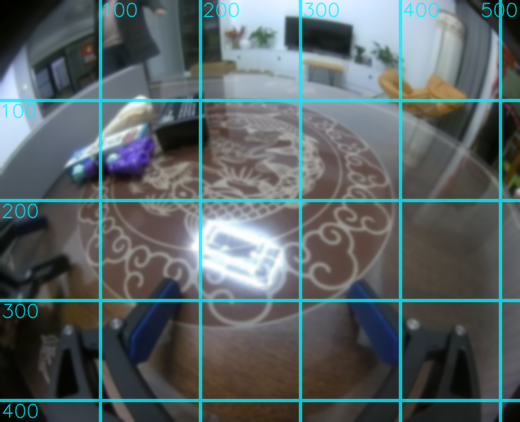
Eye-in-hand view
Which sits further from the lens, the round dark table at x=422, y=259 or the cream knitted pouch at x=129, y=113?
cream knitted pouch
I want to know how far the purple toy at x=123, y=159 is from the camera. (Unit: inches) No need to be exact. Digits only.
7
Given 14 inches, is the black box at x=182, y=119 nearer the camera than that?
Yes.
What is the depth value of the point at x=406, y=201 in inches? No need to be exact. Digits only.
7
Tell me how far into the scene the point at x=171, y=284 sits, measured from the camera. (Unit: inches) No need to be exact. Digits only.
4
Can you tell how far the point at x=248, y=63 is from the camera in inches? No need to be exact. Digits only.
97
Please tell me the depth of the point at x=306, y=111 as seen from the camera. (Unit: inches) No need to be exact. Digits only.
11
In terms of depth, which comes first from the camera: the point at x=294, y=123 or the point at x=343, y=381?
point at x=343, y=381
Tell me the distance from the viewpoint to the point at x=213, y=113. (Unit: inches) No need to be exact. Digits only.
11
